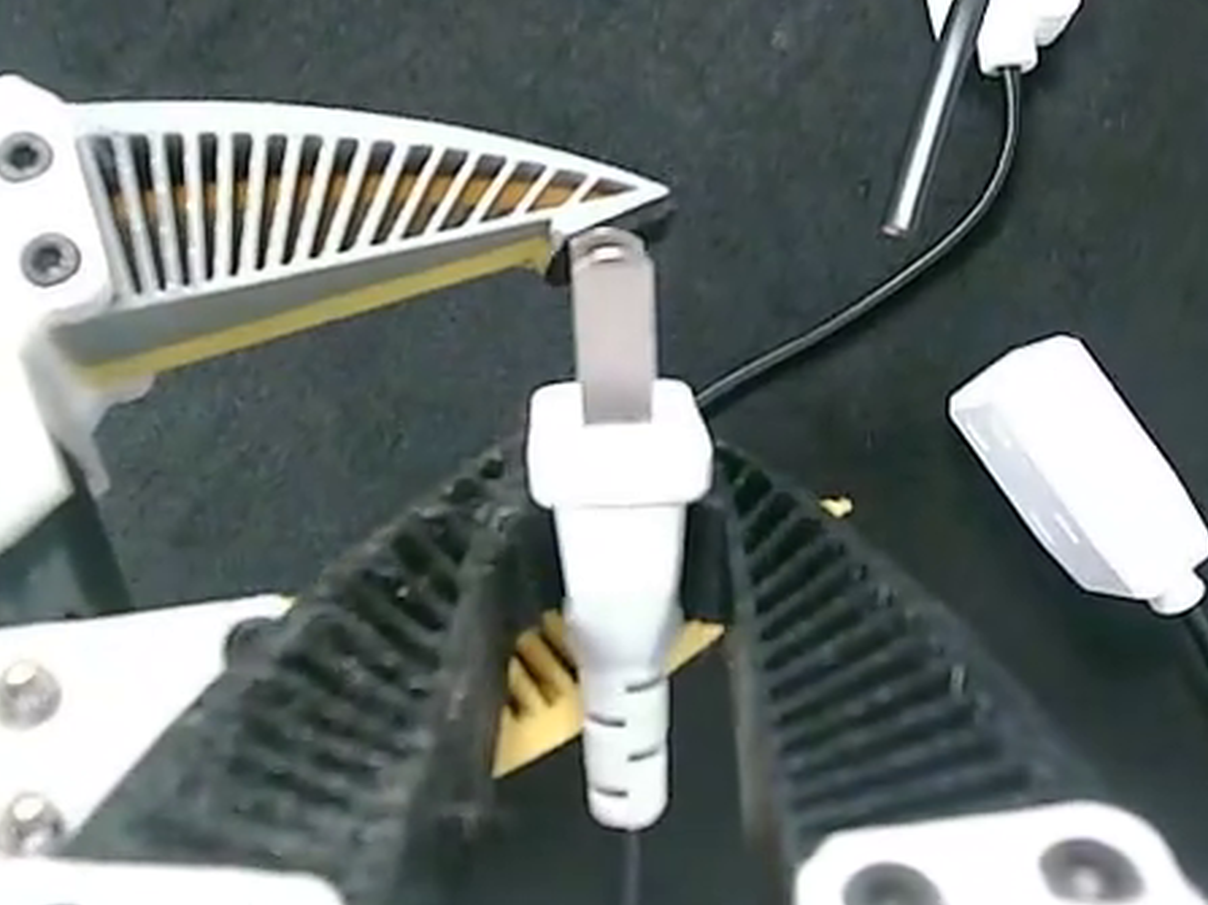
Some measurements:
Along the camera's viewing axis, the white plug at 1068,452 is 22.1 cm out.
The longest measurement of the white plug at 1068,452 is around 5.5 cm.
